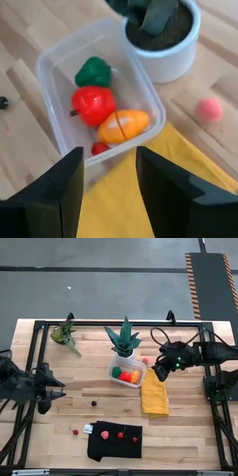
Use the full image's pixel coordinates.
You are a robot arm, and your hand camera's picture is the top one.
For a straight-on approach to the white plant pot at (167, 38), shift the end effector seventy-eight millimetres to the right and fifty-five millimetres up.
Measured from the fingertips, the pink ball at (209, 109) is two hundred six millimetres away.
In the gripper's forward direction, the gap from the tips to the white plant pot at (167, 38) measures one hundred seventy-eight millimetres.
